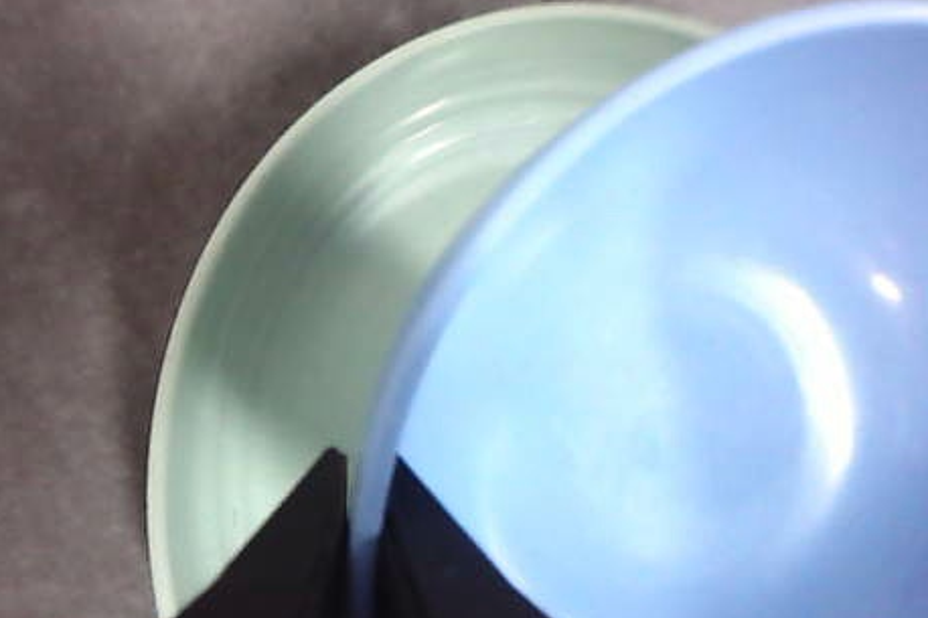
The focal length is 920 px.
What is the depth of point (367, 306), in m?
0.197
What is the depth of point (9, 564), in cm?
17.7
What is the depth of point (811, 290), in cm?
16.0
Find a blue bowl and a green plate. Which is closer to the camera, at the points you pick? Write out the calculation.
Blue bowl: pixel (691, 383), depth ≈ 16.2 cm
Green plate: pixel (327, 244), depth ≈ 19.2 cm
Comparison: 16.2 < 19.2
Answer: blue bowl
